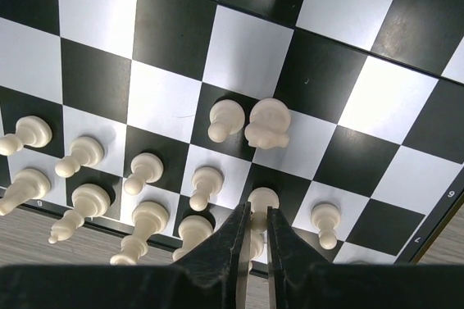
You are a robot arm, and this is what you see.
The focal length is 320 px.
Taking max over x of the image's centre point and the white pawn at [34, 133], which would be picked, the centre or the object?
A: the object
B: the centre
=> B
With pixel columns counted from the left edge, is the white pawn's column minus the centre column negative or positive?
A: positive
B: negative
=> B
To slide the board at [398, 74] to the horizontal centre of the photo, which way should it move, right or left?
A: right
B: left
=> B
